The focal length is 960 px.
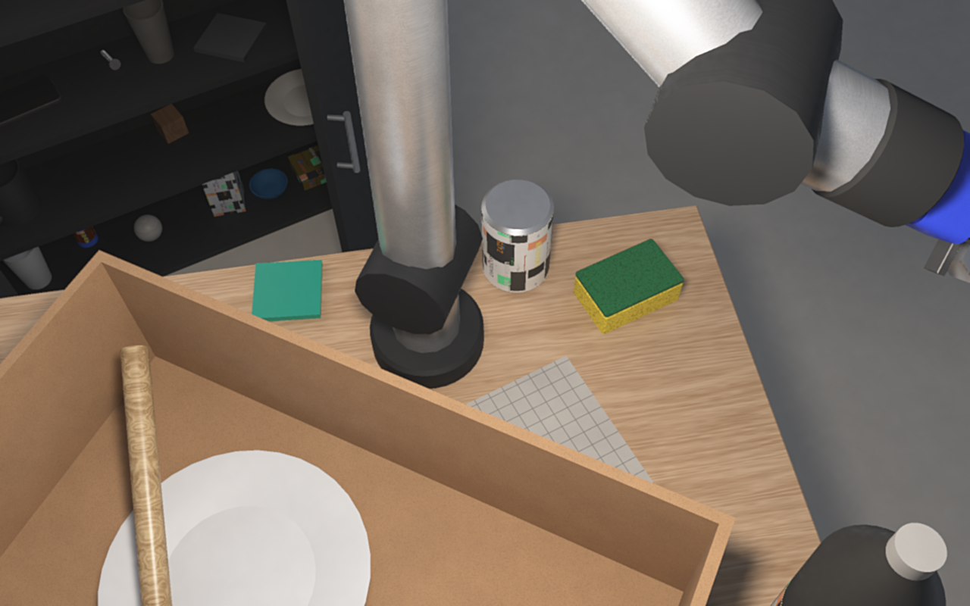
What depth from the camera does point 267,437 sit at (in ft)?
3.13

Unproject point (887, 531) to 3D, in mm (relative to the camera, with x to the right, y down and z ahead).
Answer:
(262, 149, 627)

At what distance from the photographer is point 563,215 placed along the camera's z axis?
211.7cm

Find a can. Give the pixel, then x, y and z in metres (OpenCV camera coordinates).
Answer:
(517, 235), at (0.032, -0.068, 0.963)

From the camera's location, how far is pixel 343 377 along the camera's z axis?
82.9 cm

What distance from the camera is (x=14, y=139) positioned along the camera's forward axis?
5.396 feet

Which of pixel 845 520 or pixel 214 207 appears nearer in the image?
pixel 845 520

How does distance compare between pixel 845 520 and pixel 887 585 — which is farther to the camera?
pixel 845 520

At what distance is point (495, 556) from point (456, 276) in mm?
260

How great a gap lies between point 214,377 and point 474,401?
10.45 inches

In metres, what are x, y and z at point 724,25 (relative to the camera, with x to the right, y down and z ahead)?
(0.123, -0.143, 0.495)

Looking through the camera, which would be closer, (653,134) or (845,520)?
(653,134)

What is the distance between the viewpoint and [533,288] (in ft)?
3.44

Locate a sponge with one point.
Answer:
(627,285)

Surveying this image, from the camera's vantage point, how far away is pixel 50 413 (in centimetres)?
88.1

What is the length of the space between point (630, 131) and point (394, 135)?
1623 millimetres

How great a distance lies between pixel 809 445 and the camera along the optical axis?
180.4 cm

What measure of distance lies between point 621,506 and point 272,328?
0.33 metres

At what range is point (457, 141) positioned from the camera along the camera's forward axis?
2244 mm
